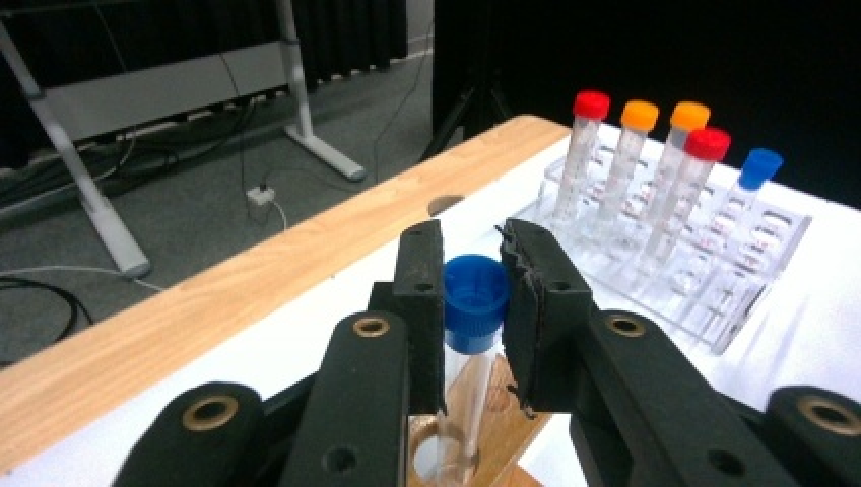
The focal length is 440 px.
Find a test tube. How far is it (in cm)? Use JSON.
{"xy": [589, 108], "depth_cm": 28.0}
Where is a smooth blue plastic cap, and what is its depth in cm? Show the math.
Location: (476, 279)
Edges: (477, 256), (477, 354)
Apparent span = 354 - 256 = 98 px
True span: about 2.0 cm
Depth = focal length * true span / apparent span = 440 * 2.0 / 98 = 9.0 cm
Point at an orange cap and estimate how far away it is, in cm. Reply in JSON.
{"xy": [640, 112], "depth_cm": 28.4}
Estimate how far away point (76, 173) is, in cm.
127.3
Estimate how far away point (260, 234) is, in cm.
134.6
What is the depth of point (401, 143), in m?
1.820
